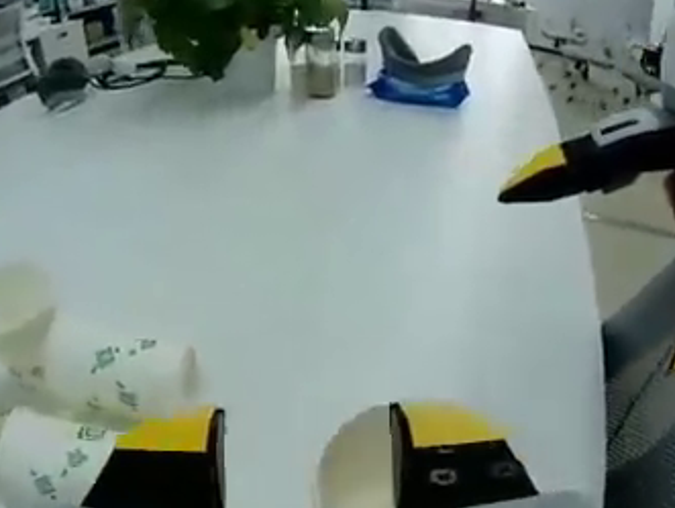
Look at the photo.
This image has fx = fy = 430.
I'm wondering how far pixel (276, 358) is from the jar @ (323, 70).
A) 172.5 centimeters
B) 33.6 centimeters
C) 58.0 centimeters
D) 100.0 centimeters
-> C
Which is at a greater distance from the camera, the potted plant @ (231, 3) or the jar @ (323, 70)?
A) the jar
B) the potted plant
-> A
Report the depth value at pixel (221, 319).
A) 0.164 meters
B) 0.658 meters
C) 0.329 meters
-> C
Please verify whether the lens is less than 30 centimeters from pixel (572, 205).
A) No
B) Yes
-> A
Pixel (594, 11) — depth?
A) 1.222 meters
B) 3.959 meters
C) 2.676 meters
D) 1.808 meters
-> B
